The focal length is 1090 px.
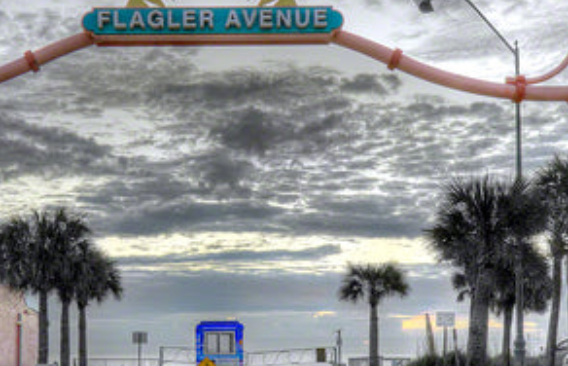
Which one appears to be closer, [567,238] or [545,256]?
[567,238]

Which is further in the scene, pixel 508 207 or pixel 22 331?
pixel 22 331

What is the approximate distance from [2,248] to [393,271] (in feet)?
53.5

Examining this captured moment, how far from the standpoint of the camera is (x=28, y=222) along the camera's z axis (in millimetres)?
42614

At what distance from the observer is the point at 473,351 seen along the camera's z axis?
27.3 meters

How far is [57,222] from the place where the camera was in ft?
142

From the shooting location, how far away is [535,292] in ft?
189

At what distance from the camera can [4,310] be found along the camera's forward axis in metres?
48.3

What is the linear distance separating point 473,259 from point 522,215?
6.39 feet

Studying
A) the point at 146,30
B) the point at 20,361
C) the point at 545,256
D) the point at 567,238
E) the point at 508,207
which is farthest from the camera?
the point at 20,361

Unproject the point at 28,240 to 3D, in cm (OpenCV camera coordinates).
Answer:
(-1005, 225, 4227)

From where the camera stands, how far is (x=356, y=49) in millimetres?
18072

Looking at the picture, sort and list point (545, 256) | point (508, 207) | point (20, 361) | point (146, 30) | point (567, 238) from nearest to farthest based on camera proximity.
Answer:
1. point (146, 30)
2. point (508, 207)
3. point (567, 238)
4. point (545, 256)
5. point (20, 361)

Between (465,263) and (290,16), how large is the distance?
14323 mm

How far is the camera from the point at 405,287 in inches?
1829

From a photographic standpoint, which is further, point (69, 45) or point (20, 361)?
point (20, 361)

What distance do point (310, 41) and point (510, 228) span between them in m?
12.5

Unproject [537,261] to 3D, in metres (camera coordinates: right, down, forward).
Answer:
(10.61, 3.30, 46.19)

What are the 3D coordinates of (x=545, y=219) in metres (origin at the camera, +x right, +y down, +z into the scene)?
(7.17, 0.99, 30.34)

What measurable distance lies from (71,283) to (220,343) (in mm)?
7611

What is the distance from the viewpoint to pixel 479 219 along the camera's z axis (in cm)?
2847

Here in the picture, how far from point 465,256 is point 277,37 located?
44.5 ft

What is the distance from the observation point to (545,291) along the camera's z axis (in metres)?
57.5
